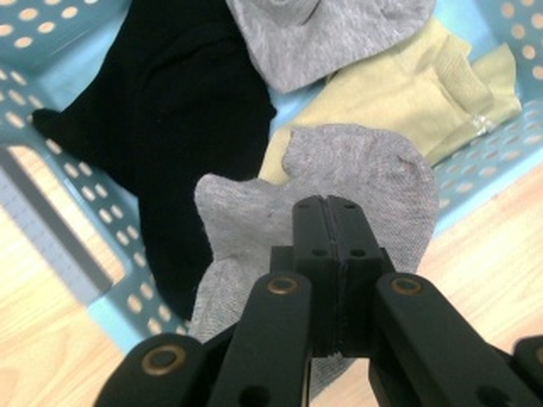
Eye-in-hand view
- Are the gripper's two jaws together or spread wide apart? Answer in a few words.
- Together, nearly or fully closed
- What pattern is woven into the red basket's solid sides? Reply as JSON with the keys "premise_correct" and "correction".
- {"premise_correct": false, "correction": "The basket is light blue, not red, and its sides are not solid or woven but plastic with rows of round holes."}
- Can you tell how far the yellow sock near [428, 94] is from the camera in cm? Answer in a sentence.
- The z-distance from the camera to the yellow sock near [428, 94] is 22.2 centimetres.
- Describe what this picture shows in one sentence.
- A black gripper is over a light blue plastic basket with holes in its sides, which holds black, grey and yellow sock-like pieces of cloth and sits on a pale wood-look floor.
